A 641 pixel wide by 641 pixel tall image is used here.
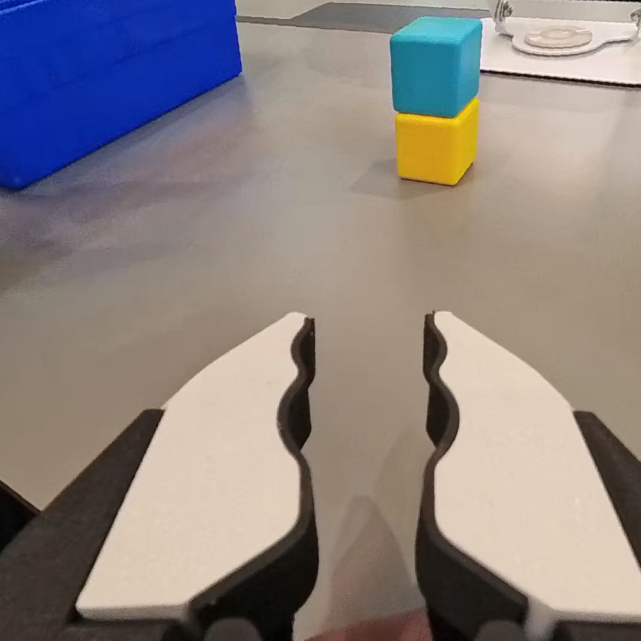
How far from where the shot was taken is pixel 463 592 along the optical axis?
0.066m

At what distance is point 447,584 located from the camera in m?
0.068

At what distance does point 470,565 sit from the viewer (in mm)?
63

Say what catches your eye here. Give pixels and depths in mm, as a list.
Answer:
- teal cube (436, 68): 293 mm
- grey table (622, 275): 243 mm

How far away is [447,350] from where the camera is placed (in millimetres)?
108

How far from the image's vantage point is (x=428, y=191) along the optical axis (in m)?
0.332

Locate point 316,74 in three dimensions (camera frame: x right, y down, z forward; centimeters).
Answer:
(0.2, -24.2, 53.3)

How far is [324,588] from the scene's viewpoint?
0.156 meters

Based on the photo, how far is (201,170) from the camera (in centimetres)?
40.1

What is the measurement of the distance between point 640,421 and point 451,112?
0.204m

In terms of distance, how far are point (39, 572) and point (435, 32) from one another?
1.027ft

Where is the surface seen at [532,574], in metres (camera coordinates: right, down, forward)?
(0.027, 0.032, 0.061)

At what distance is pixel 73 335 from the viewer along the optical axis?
0.272 metres
